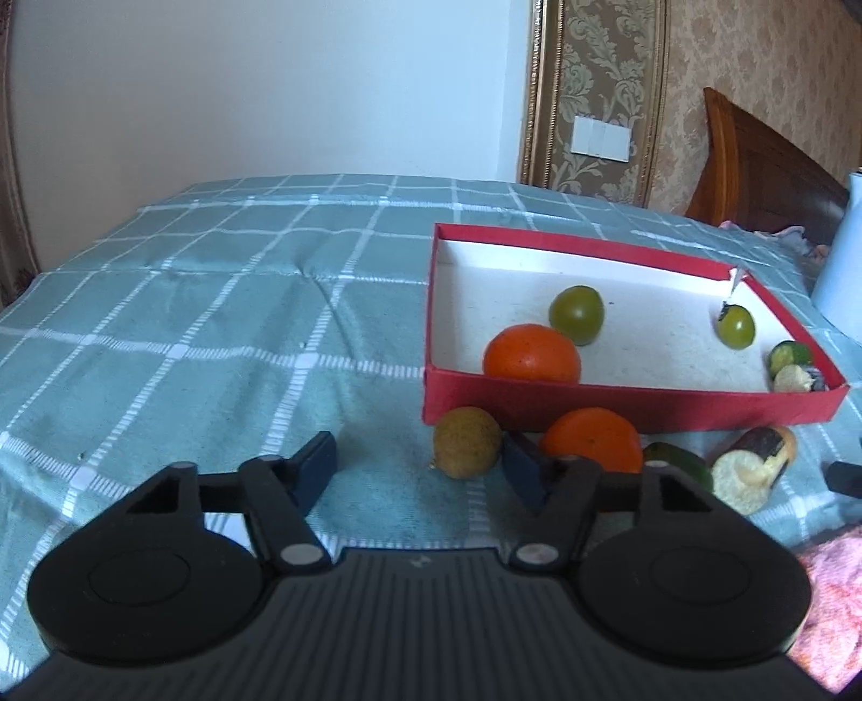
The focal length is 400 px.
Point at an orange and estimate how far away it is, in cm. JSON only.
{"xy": [525, 351], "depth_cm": 16.8}
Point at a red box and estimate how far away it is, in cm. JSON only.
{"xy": [495, 278], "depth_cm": 30.8}
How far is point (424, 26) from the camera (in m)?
0.655
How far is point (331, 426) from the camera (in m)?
0.178
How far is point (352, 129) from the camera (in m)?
0.758
